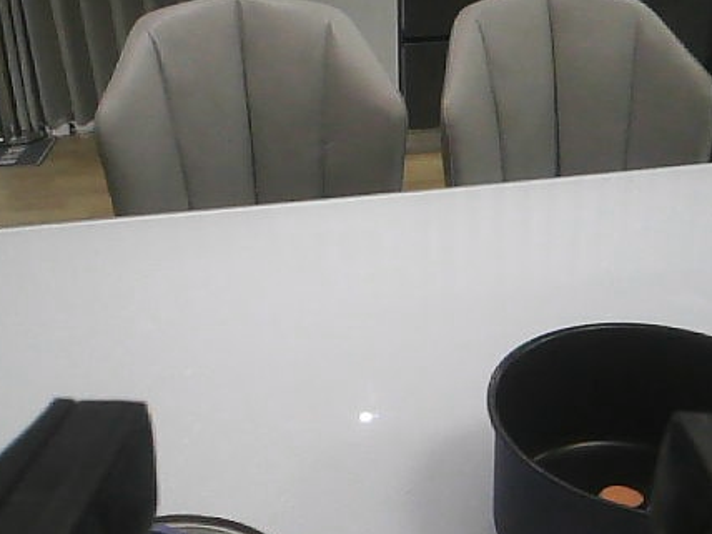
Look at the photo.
* **point column 145, row 120 vs point column 401, row 433 farther:** point column 145, row 120
* **d(point column 145, row 120, point column 401, row 433):** 82.7 centimetres
* **point column 654, row 25 range from camera:** 138.3 centimetres
* **sensor-to-point column 107, row 350 distance:** 65.9 centimetres
